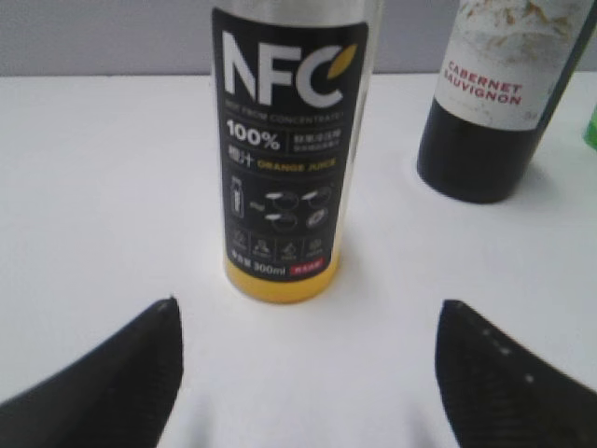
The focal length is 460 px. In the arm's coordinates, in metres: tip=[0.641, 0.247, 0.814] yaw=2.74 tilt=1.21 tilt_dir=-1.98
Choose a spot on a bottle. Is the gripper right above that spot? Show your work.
Bottle: pixel (513, 53)
Spot straight below the gripper: (305, 426)
Gap right in the image ≈ 0.089 m
Gap up in the image ≈ 0.127 m
Image right, in the arm's axes = (cos(yaw), sin(yaw)) = (cos(2.74), sin(2.74)) = (-0.920, 0.391)
Image up, in the arm's axes = (-sin(yaw), cos(yaw)) = (-0.391, -0.920)
Move = gap right × image right + gap up × image up = 0.089 × (-0.920, 0.391) + 0.127 × (-0.391, -0.920) = (-0.132, -0.082) m
Target = tip + move = (0.641, 0.247) + (-0.132, -0.082) = (0.509, 0.165) m
Length of the move = √((-0.132)² + (-0.082)²) = 0.155 m
Lined up (within 0.02 m)? 0.155 ≥ 0.02, so no
